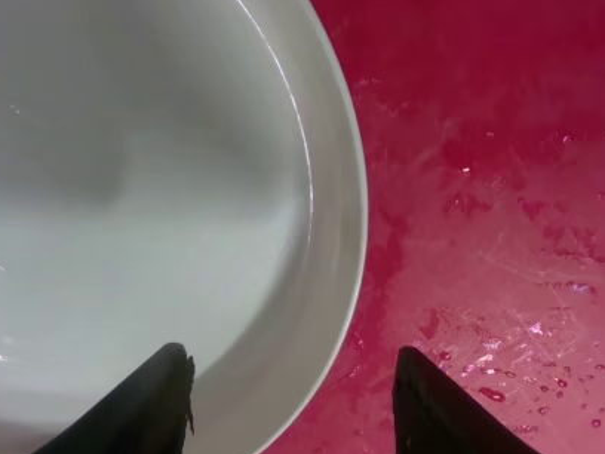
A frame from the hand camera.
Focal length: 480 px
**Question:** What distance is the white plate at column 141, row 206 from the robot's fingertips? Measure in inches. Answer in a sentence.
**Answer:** The gap between the jaw tips and the white plate at column 141, row 206 is about 2.5 inches.

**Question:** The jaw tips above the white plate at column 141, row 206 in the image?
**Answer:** No.

